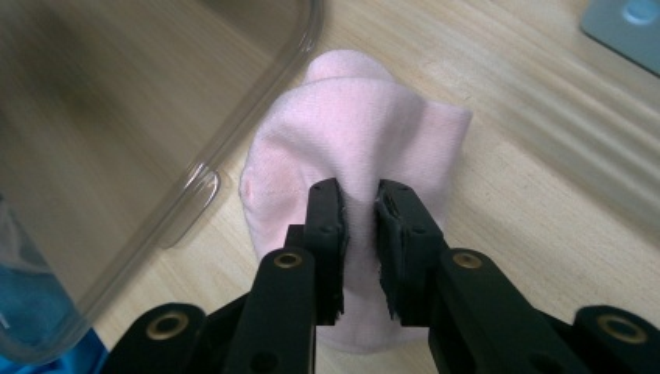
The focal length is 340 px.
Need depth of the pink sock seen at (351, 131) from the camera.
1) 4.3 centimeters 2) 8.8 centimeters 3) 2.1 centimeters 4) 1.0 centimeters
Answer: 2) 8.8 centimeters
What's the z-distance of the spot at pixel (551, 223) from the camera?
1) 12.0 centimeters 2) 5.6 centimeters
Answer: 1) 12.0 centimeters
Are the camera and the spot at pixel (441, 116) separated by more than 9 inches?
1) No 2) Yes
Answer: 1) No
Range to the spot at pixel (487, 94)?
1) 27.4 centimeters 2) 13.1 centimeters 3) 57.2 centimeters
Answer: 2) 13.1 centimeters
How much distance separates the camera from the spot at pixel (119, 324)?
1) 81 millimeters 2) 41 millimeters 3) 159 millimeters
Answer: 3) 159 millimeters
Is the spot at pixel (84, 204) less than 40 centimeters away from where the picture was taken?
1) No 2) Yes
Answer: 2) Yes
